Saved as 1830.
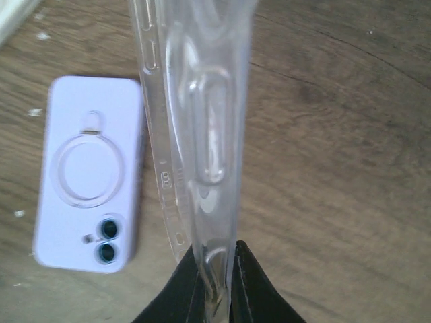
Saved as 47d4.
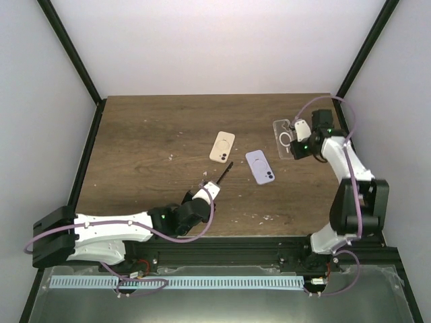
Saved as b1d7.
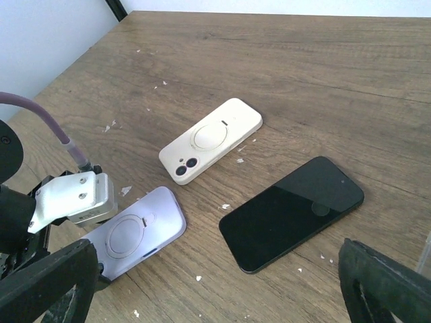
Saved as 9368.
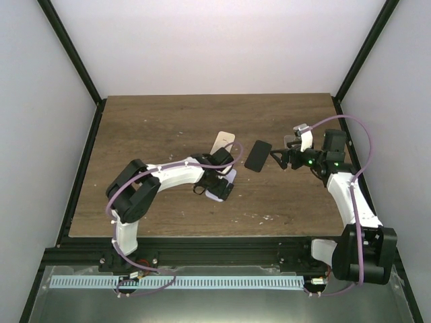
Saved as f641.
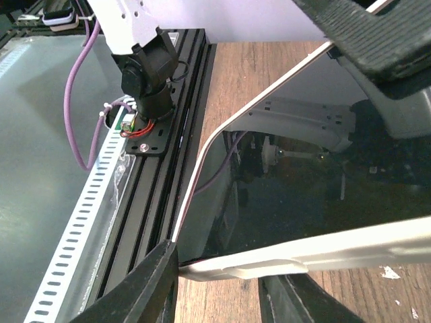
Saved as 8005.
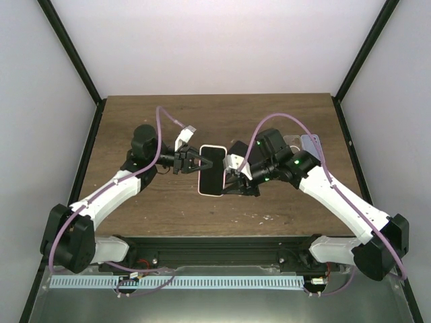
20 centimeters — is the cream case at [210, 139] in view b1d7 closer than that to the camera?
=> No.
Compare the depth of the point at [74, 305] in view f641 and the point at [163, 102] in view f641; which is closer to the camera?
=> point at [74, 305] in view f641
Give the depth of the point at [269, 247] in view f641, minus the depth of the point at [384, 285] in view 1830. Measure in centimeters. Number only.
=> -12.6
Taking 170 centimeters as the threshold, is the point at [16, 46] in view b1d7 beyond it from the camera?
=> No.
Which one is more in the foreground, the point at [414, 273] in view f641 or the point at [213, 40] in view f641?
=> point at [414, 273] in view f641
